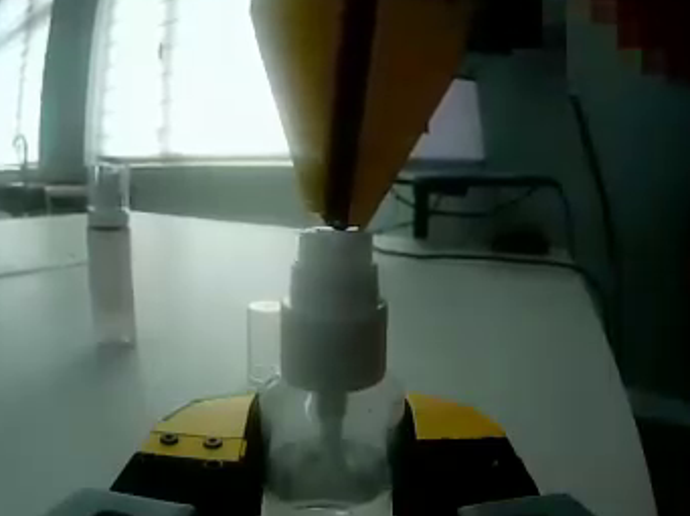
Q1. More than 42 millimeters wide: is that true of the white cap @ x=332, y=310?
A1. no

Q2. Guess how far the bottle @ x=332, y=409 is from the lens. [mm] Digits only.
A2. 82

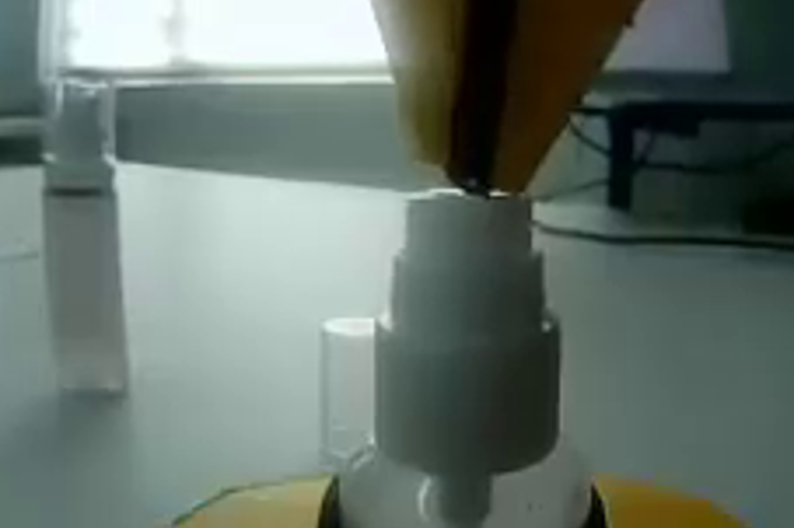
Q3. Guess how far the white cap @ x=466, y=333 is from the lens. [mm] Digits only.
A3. 82

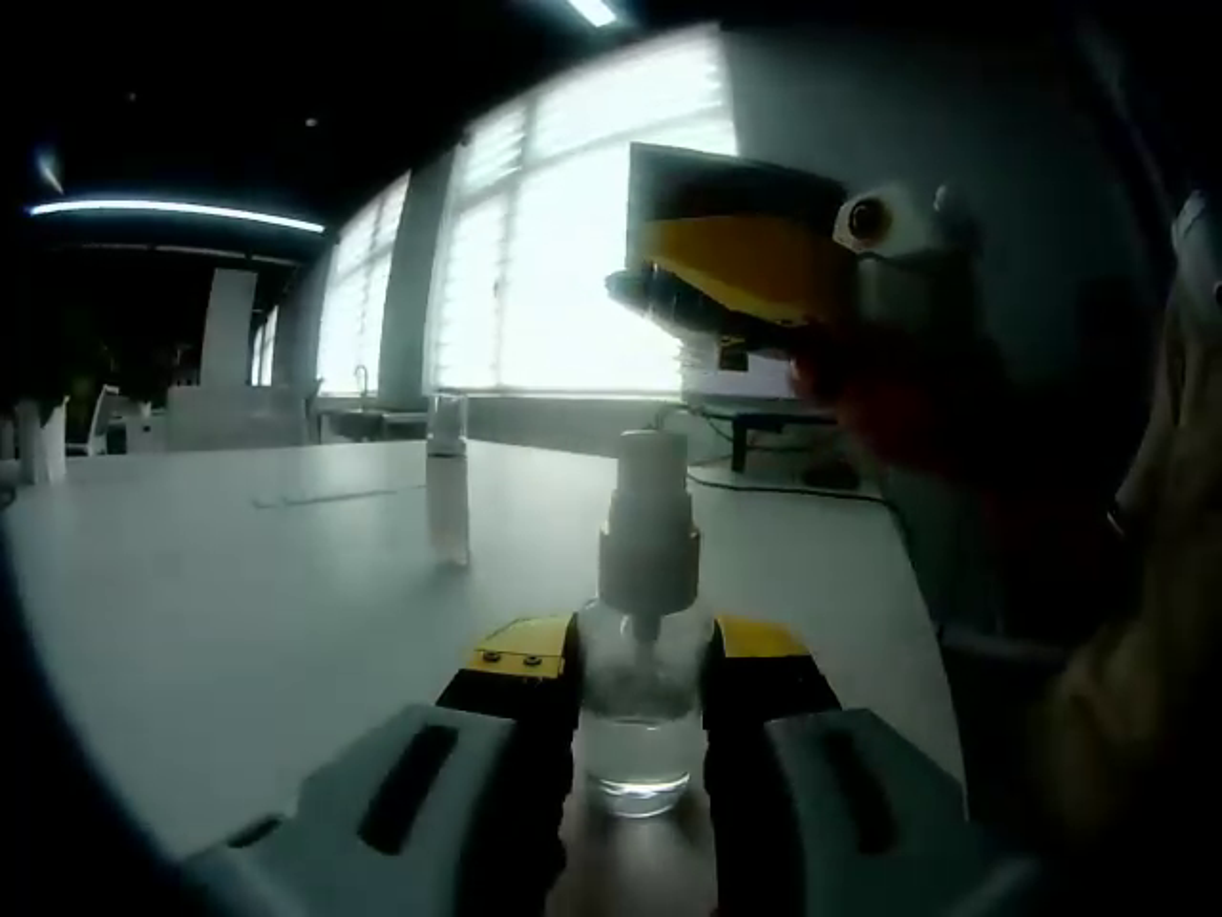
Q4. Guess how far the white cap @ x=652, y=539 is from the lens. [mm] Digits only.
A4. 88

